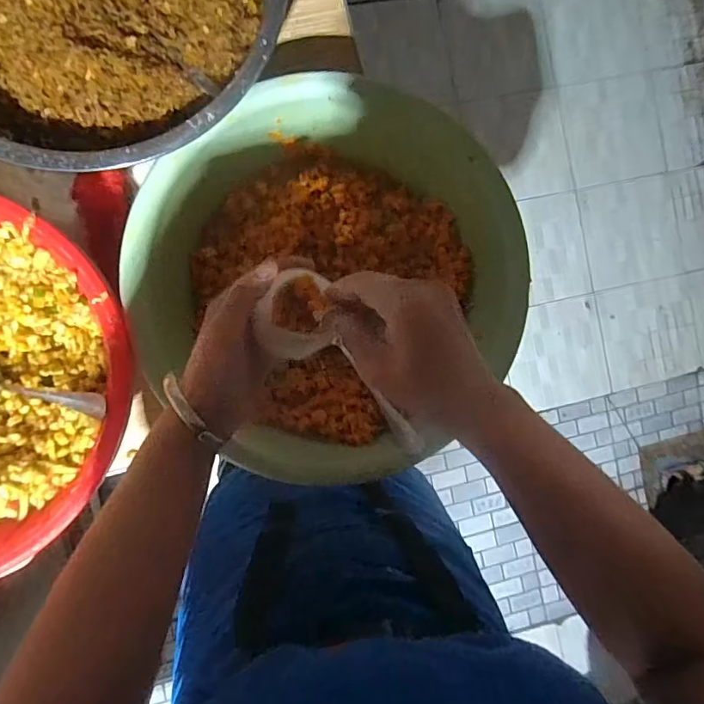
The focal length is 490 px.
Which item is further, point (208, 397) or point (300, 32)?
point (300, 32)

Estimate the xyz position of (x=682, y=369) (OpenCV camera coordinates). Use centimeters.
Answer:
(93.5, 3.9, 145.6)

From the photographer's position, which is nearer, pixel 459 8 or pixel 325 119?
pixel 325 119

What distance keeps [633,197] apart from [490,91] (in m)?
0.50

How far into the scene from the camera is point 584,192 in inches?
53.19

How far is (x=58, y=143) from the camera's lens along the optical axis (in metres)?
0.44

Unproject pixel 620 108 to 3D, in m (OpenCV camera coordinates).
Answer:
(0.750, -0.688, 1.350)

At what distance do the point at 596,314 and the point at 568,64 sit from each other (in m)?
0.69

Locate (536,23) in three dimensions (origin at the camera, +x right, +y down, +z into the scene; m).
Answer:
(0.491, -0.880, 1.247)

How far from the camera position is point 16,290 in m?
0.43

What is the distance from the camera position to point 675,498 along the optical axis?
153.9 centimetres

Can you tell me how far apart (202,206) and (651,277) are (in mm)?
1366

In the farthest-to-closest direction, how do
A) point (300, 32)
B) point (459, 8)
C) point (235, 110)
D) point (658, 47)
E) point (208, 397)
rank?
point (658, 47) → point (459, 8) → point (300, 32) → point (235, 110) → point (208, 397)

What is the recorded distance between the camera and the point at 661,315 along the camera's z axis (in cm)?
143.7

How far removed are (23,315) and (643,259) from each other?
149.0cm

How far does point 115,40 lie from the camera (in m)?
0.42

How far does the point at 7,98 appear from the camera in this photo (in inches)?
16.75

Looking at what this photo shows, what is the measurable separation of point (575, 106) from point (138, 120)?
1287 mm

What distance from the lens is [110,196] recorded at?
0.47 metres

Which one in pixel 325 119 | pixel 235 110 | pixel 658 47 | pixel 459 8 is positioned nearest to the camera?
pixel 235 110

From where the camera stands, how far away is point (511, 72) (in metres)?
1.28

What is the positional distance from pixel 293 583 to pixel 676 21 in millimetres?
1764
